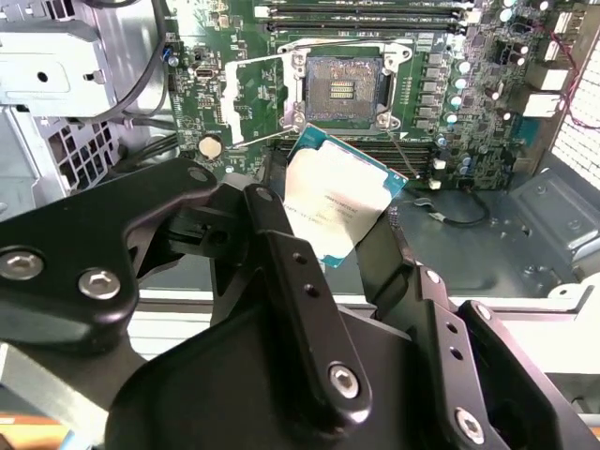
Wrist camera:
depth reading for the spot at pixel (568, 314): 0.23 metres
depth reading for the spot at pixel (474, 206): 0.33 metres
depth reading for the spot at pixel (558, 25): 0.26 metres
